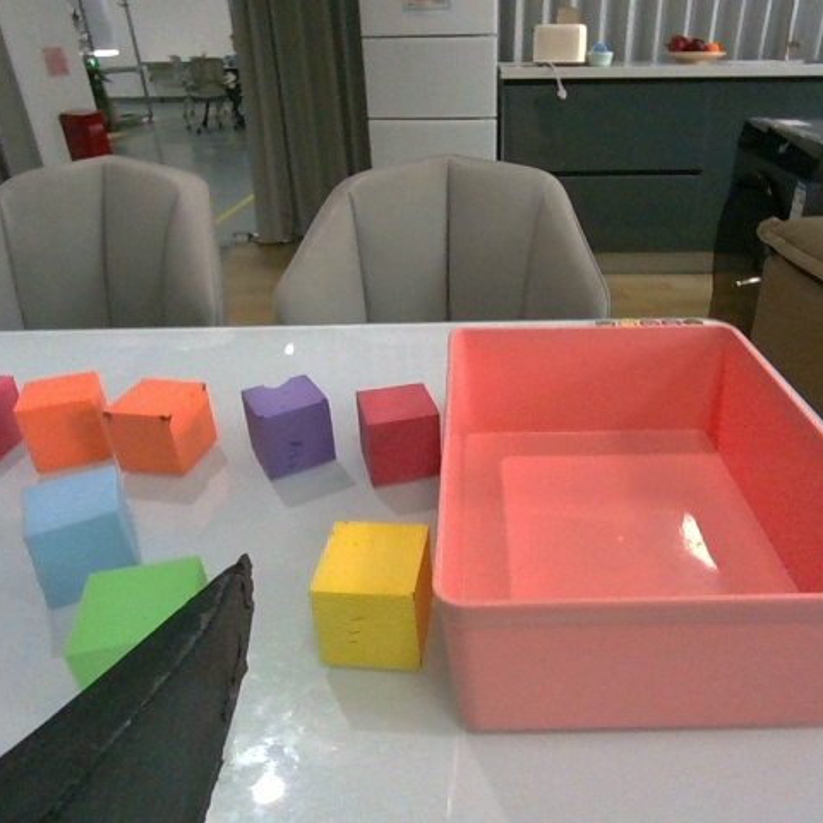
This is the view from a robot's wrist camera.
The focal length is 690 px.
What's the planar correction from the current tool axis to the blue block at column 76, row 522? left by 0.250 metres, down by 0.201 metres
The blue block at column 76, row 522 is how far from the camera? approx. 0.429 metres
